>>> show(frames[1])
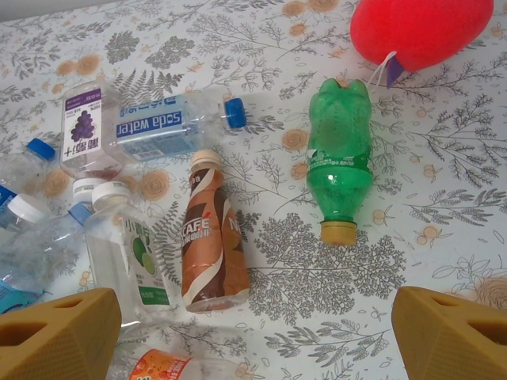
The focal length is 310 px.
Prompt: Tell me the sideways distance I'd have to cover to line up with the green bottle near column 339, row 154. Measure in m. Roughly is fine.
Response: Right: 0.07 meters

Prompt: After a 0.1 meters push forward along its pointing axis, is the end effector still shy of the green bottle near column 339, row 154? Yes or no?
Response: Yes

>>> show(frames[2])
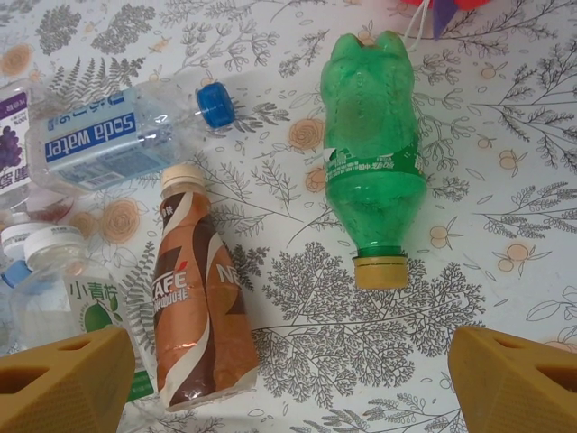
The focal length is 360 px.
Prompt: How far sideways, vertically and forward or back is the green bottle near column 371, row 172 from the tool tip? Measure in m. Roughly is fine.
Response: Right: 0.04 meters, up: 0.01 meters and forward: 0.12 meters

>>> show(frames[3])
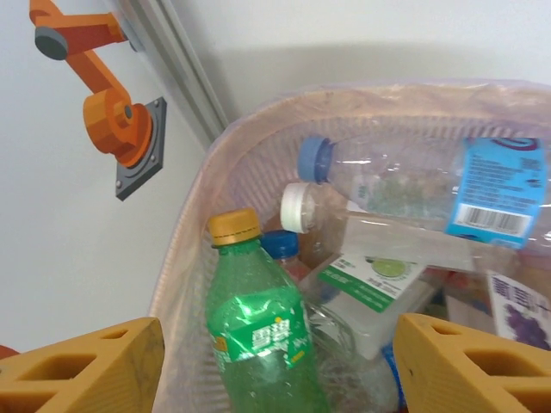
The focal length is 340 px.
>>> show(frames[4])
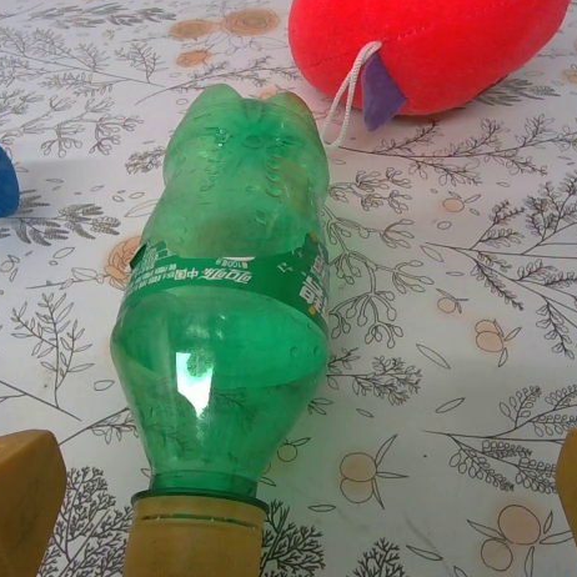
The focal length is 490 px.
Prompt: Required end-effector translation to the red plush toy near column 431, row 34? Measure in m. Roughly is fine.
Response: Right: 0.05 meters, up: 0.07 meters and forward: 0.14 meters

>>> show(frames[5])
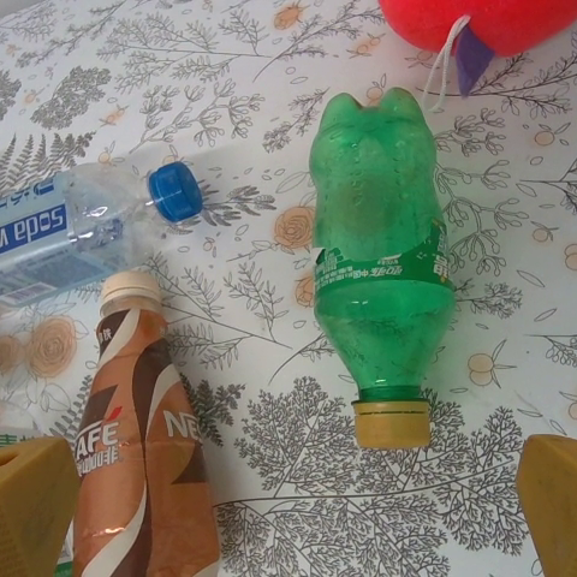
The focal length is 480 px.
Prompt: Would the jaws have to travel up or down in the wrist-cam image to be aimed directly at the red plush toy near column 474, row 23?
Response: Up

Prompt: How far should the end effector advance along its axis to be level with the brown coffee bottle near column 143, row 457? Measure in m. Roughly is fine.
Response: 0.08 meters

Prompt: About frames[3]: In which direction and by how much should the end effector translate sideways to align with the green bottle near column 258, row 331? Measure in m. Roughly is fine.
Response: Left: 0.01 meters

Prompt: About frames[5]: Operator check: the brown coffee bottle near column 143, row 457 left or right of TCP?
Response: Left

